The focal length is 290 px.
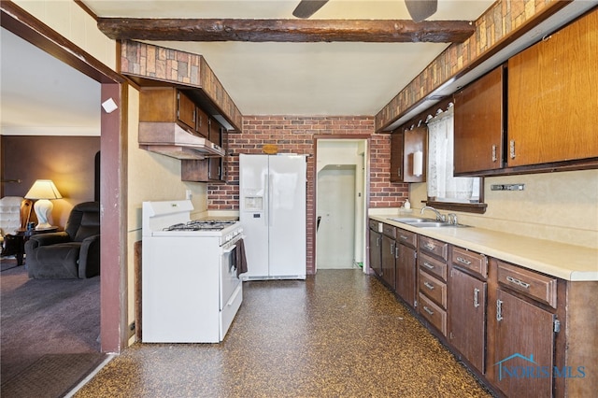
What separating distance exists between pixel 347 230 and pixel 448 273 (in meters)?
3.32

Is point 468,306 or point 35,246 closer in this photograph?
point 468,306

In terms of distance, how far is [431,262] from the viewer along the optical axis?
7.76ft

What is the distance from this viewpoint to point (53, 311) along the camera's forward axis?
2908 millimetres

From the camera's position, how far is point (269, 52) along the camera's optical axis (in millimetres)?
2393

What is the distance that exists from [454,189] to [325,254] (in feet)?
9.23

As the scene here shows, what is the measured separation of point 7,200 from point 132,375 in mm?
4932

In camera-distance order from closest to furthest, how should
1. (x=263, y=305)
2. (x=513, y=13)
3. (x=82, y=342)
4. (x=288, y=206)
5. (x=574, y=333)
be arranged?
(x=574, y=333) < (x=513, y=13) < (x=82, y=342) < (x=263, y=305) < (x=288, y=206)

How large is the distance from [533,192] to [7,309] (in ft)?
15.9

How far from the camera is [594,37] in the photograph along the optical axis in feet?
4.44

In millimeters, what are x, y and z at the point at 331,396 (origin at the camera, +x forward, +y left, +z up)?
(1736, -193, -1182)

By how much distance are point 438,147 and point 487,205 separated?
3.53 ft

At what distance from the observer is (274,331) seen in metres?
2.56

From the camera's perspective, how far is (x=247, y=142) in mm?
4316

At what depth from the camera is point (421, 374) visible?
1946 millimetres

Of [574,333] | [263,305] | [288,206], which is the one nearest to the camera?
[574,333]

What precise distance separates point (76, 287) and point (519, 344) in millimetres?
4470

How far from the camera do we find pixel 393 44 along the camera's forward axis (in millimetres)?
2250

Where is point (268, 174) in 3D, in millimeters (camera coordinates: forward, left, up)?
(3891, 407, 332)

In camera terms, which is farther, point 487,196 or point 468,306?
point 487,196

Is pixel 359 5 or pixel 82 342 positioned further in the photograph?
pixel 82 342

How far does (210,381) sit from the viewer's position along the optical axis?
188cm

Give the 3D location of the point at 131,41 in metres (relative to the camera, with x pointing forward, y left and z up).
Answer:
(2.22, 1.28, 1.20)
